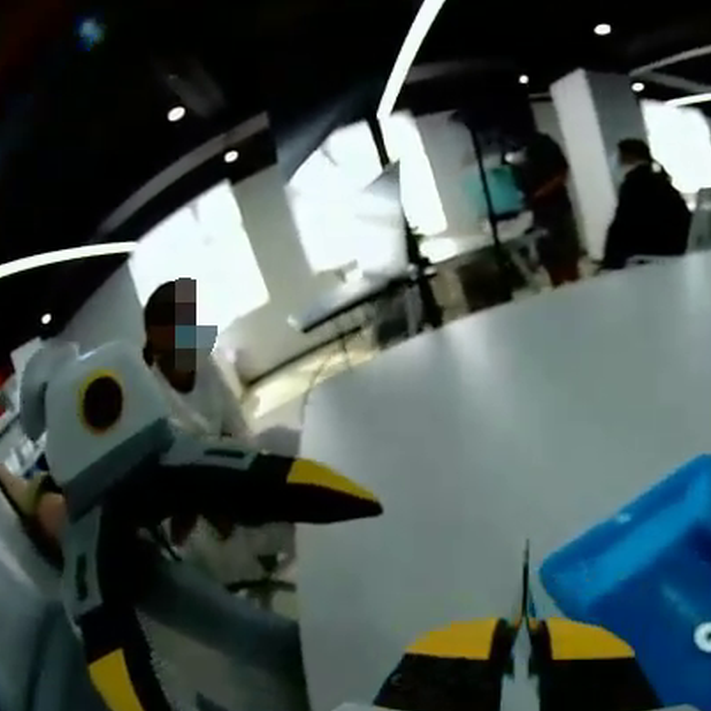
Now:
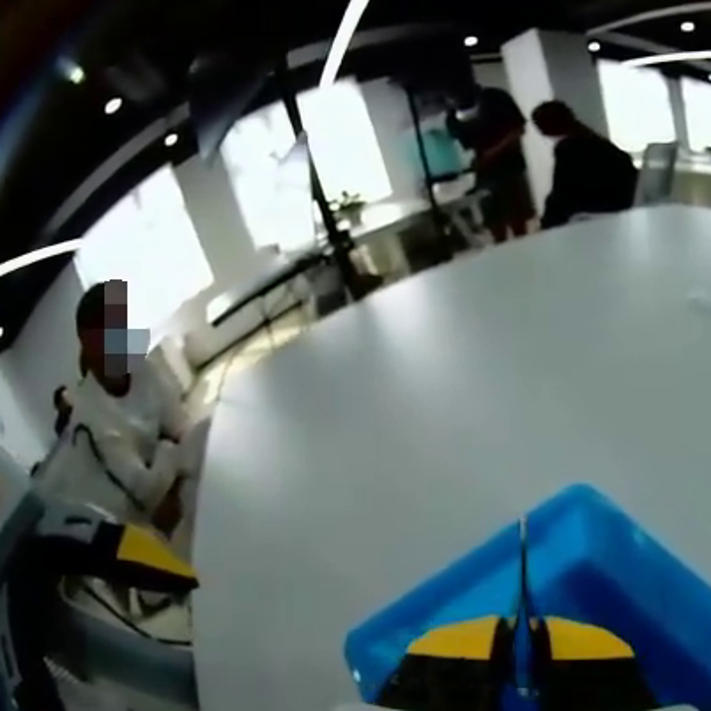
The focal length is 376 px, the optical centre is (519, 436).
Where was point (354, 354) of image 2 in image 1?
[450, 369]
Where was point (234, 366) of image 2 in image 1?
[287, 384]
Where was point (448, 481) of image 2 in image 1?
[563, 467]
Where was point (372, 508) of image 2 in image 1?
[494, 487]
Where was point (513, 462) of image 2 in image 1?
[617, 454]
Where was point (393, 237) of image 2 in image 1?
[452, 272]
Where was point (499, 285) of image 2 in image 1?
[579, 318]
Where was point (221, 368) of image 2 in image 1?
[274, 385]
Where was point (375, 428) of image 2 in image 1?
[487, 427]
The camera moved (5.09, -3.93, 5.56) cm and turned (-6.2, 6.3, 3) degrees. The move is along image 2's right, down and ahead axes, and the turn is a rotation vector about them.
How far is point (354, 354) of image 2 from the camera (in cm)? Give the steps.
Same point in image 1: (450, 369)
Lens distortion: too large to triangulate
Depth ≈ 44.2 cm
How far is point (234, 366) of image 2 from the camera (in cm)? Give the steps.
Same point in image 1: (287, 384)
Lens distortion: too large to triangulate
Depth ≈ 270.0 cm
